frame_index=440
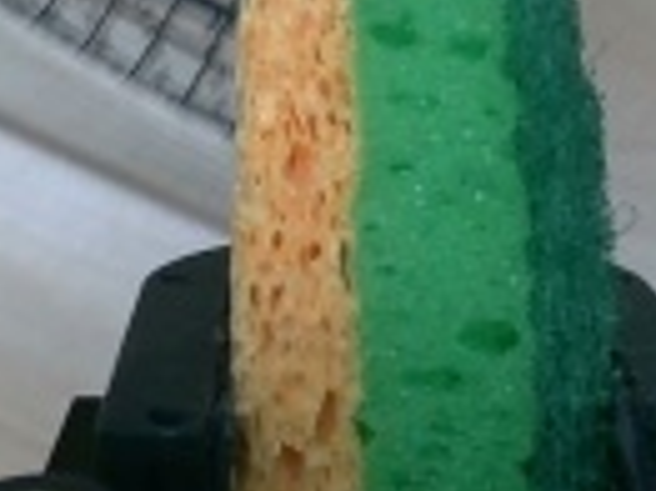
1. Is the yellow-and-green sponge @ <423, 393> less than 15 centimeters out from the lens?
Yes
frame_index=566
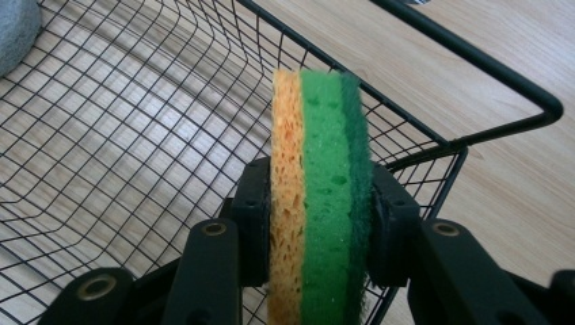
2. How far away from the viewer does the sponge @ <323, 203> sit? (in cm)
7.5 centimeters
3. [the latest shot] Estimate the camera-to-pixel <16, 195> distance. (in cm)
16.3 centimeters
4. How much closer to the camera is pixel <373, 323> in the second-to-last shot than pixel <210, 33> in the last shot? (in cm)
12.2 centimeters
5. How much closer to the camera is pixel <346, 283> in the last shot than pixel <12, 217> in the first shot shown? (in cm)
16.2 centimeters
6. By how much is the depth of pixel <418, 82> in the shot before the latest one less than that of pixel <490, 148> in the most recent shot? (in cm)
12.6 centimeters
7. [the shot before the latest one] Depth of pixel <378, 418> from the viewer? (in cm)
7.3 centimeters
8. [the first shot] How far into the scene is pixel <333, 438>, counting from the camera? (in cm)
7.4 centimeters
